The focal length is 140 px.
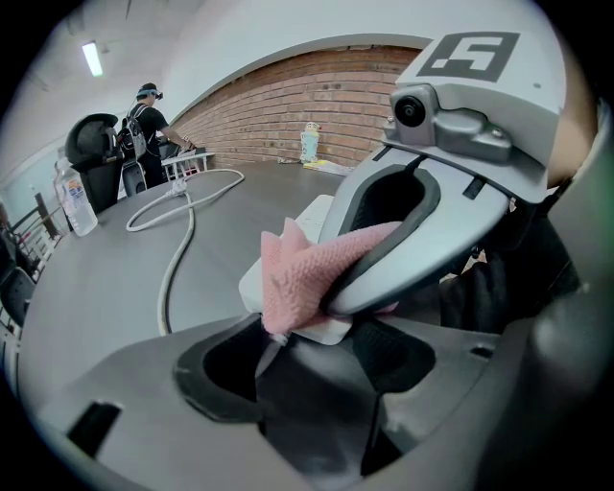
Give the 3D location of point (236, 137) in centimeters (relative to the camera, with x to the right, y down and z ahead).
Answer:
(-66.1, -99.6, 110.2)

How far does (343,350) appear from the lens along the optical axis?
0.301ft

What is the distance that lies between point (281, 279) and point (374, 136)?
828 mm

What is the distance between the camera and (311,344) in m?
0.094

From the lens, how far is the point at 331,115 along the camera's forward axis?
634mm

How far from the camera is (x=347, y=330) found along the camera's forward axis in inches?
3.22

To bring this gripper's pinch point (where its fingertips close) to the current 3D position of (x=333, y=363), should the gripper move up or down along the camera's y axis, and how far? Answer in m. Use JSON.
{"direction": "down", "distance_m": 0.032}

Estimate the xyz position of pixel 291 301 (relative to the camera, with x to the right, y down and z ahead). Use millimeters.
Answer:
(-8, 29, 68)

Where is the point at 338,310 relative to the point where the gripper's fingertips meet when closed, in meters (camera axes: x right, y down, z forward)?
(0.011, -0.012, -0.026)

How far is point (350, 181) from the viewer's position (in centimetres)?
11.1

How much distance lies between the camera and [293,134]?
0.815m

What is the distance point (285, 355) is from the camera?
8.7cm

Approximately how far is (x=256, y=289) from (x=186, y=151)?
229.2 centimetres

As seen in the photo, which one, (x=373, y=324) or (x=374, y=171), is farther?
(x=374, y=171)

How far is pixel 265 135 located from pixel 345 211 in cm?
120.2

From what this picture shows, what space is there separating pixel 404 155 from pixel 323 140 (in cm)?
83.4

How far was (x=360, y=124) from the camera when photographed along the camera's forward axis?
0.585 metres

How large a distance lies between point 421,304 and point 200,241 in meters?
0.279

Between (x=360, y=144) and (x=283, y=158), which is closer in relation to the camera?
(x=360, y=144)

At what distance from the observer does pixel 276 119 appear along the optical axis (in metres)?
0.813

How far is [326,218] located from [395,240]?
5.5cm

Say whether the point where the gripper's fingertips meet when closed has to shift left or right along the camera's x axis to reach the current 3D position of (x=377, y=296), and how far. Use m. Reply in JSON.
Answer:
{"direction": "right", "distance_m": 0.029}

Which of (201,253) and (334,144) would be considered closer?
(201,253)

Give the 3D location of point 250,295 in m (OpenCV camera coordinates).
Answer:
(-0.038, 0.035, 0.091)

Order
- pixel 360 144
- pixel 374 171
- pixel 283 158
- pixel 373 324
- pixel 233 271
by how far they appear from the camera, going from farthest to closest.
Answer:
pixel 283 158
pixel 360 144
pixel 233 271
pixel 374 171
pixel 373 324

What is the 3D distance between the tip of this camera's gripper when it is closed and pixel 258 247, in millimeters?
104

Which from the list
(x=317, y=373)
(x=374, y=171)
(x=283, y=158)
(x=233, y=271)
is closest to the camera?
(x=317, y=373)
